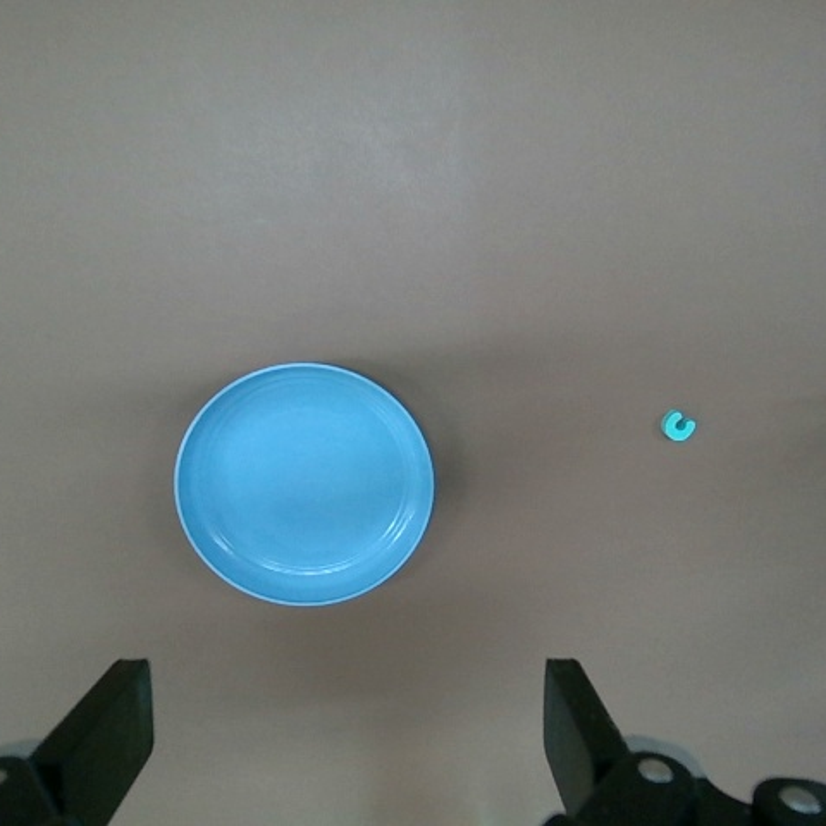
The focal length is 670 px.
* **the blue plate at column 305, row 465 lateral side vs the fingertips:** left
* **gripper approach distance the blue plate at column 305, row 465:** 36.8 centimetres
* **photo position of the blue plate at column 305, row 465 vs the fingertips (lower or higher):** higher
